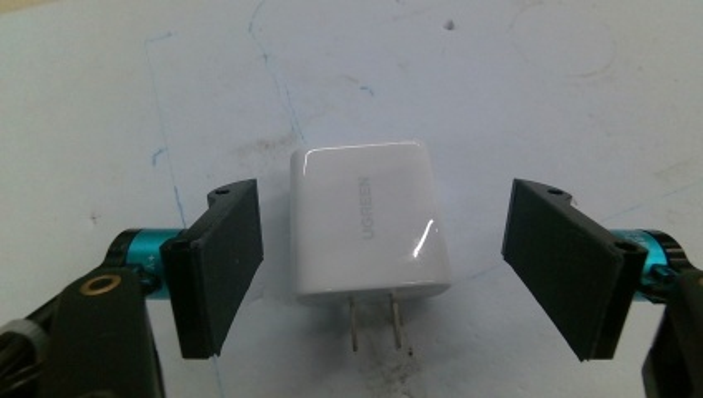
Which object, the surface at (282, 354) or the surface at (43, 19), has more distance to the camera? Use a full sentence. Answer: Looking at the surface at (282, 354) and the surface at (43, 19), the one further back is the surface at (43, 19).
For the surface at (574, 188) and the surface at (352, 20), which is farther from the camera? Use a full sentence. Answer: Comparing the surface at (574, 188) with the surface at (352, 20), the object at greater depth is the surface at (352, 20).
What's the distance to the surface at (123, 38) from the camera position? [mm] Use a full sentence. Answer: From the lens, the surface at (123, 38) is about 176 millimeters away.
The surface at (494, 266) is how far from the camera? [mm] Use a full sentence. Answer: The surface at (494, 266) sits 129 millimeters from the camera.
